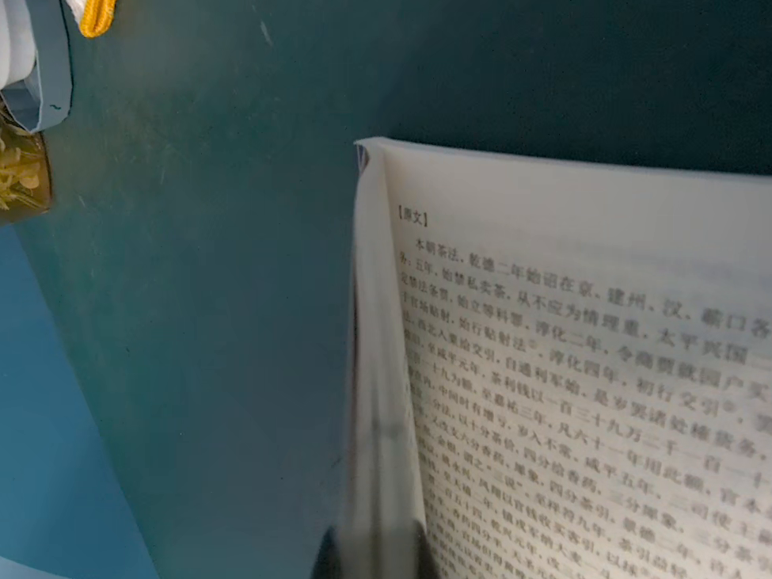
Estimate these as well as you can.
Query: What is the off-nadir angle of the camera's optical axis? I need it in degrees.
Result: 49
